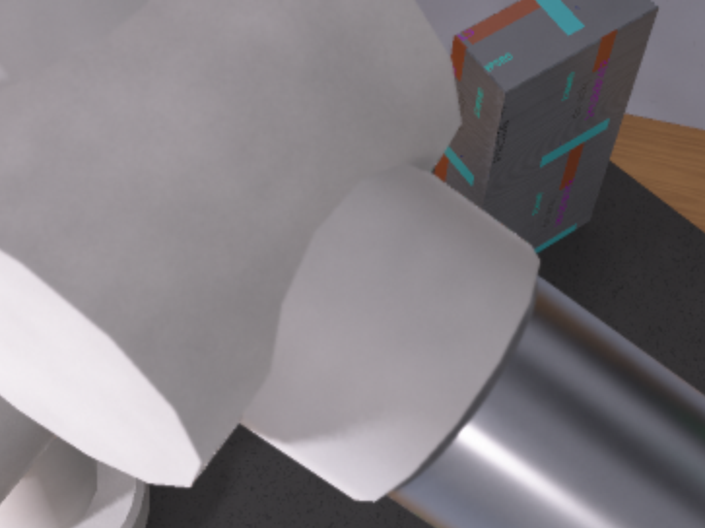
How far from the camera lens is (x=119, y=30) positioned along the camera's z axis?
0.894 ft

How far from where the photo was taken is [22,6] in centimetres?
26.8

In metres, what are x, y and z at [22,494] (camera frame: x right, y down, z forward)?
(-0.149, 0.104, 0.686)

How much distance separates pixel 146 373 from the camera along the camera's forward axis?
257 millimetres

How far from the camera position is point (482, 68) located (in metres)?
0.69

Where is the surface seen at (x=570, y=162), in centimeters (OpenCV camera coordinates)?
(11.4, -5.3, 79.1)

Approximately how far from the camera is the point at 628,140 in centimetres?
91.0

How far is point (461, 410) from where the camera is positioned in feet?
0.94

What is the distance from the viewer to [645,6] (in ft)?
2.32

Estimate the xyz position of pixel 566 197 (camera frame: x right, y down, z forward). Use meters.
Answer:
(0.117, -0.037, 0.827)

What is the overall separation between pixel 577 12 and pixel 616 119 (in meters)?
0.10

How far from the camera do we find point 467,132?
0.74m

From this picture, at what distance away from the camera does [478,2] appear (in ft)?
6.21
